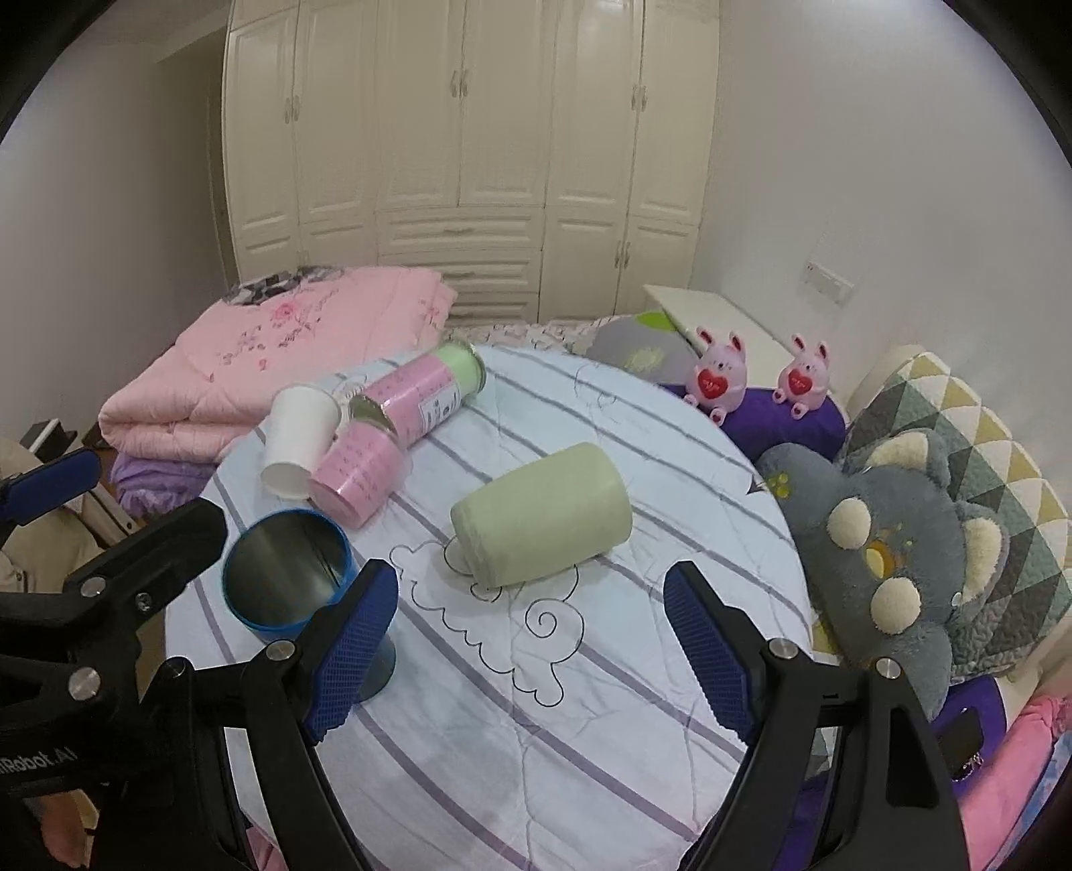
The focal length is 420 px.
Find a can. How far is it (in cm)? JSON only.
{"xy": [426, 388], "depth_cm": 35.9}
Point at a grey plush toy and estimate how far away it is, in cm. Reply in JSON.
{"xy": [857, 537], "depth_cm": 52.8}
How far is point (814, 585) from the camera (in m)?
0.604
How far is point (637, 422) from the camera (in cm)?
42.1
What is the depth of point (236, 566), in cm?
15.1
